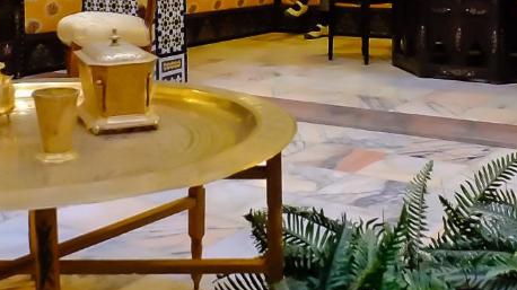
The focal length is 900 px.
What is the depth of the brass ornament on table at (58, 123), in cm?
180.3
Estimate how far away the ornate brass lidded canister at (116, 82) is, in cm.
202.7
